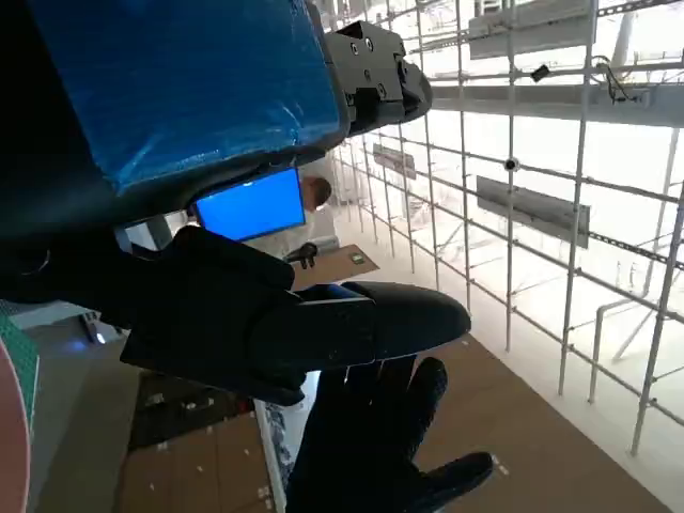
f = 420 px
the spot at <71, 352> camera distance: 195.7 centimetres
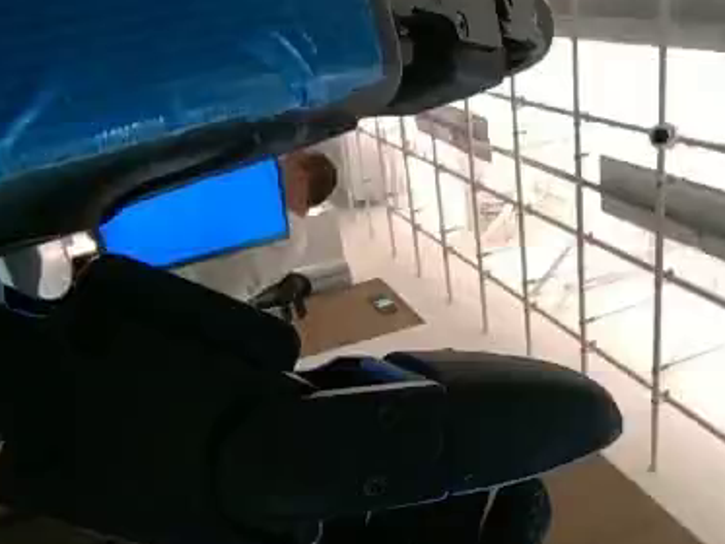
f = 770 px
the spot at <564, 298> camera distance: 351.1 centimetres
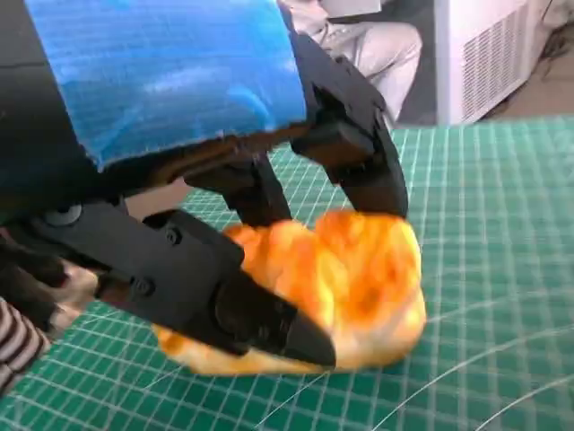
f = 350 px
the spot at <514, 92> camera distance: 146.9 centimetres
